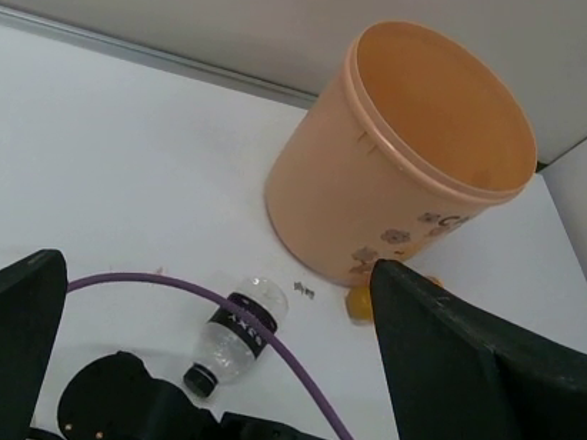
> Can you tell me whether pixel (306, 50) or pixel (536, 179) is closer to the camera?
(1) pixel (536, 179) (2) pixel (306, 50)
(2) pixel (306, 50)
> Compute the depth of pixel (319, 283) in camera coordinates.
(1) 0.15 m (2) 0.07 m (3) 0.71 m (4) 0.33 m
(3) 0.71 m
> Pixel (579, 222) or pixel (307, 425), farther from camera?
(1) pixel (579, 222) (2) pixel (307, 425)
(1) pixel (579, 222)
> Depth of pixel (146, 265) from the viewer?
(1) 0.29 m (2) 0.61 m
(2) 0.61 m
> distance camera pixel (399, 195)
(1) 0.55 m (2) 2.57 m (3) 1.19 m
(1) 0.55 m
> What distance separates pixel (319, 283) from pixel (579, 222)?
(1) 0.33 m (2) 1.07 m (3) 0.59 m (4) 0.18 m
(3) 0.59 m
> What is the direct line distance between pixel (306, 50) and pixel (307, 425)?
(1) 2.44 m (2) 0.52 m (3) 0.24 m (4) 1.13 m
(2) 0.52 m
